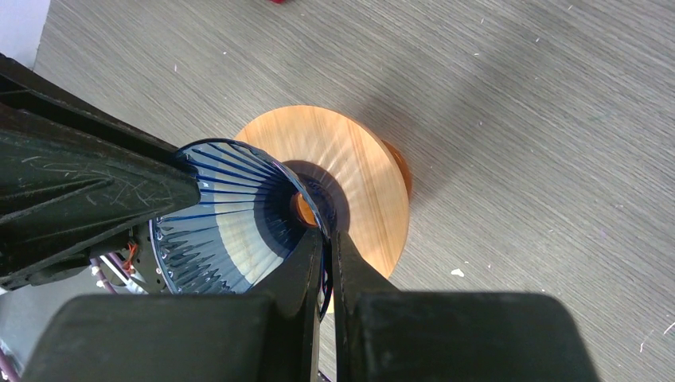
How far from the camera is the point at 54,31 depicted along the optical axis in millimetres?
446

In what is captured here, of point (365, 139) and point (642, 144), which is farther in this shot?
point (642, 144)

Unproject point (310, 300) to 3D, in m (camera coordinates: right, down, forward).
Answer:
(-0.005, 0.023, 0.075)

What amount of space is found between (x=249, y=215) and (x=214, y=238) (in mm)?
22

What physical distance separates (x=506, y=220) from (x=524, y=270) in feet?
0.15

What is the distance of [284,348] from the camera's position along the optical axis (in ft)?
0.17

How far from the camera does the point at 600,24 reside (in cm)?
24.0

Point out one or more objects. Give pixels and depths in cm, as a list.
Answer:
- pale wedge [238,255]: 18.7 cm

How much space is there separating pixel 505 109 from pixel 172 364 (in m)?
0.30

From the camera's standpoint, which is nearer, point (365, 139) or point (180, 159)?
point (180, 159)

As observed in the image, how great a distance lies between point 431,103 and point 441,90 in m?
0.01

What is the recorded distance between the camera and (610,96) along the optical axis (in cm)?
24.5

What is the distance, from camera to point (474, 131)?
0.28 metres

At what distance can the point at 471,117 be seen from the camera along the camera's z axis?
28.1 cm

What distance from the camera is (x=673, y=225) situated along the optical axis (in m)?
0.24

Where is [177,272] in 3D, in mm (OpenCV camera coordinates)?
(-76, 37, 166)

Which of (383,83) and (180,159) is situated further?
(383,83)

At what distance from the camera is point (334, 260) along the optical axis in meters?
0.11
